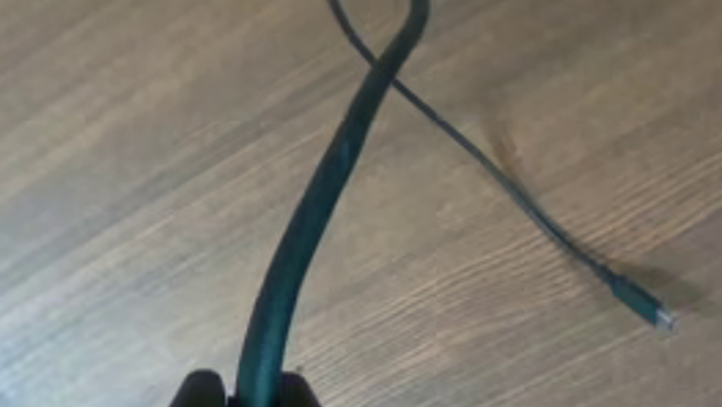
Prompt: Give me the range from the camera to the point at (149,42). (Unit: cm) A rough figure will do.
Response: Looks like 52 centimeters.

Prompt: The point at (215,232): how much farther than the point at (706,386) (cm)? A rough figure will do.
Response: 7 centimeters, approximately.

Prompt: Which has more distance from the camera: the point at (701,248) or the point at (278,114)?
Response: The point at (278,114) is more distant.

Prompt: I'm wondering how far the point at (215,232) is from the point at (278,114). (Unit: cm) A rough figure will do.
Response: Looks like 7 centimeters.

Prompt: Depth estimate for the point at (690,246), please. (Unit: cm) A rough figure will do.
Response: It's about 43 centimeters away.

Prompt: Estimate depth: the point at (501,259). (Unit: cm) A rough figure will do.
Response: The camera is 45 centimeters from the point at (501,259).

